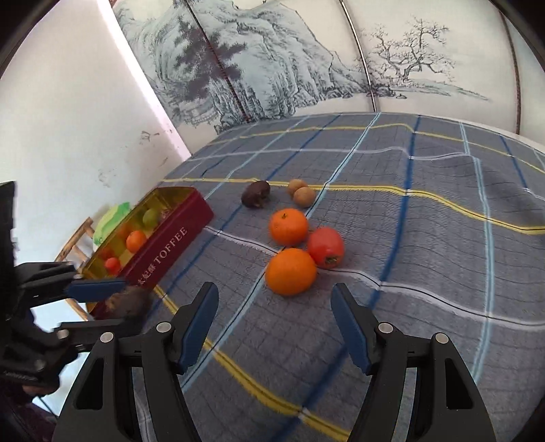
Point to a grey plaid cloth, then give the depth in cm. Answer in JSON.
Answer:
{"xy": [425, 272], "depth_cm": 13.2}

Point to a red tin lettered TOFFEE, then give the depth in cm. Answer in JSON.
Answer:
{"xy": [163, 251], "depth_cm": 24.4}

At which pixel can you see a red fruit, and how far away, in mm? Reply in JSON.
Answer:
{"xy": [326, 247], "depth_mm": 161}

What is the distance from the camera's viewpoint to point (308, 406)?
0.099m

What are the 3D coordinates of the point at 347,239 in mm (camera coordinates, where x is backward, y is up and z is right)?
(-189, -9, 70)

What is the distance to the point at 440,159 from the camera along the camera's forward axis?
0.699 feet

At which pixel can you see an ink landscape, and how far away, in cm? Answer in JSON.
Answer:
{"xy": [272, 68], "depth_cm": 55.3}

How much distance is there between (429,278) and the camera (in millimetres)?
127

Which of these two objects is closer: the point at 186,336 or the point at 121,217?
the point at 186,336

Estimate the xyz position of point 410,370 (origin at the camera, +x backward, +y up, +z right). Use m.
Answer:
(-0.090, -0.090, 0.088)

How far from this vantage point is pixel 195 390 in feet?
0.418

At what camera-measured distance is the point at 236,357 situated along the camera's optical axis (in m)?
0.143

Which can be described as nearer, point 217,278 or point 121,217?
point 217,278

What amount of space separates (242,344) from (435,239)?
189mm

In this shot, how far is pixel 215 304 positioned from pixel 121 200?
114.0 cm

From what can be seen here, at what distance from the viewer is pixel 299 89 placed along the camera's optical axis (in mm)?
581

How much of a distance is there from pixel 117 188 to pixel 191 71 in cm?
69.9

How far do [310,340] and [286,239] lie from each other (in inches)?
3.73

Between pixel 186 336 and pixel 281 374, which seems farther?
pixel 281 374

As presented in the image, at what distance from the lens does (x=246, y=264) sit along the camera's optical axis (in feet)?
0.694

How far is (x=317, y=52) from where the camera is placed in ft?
1.493
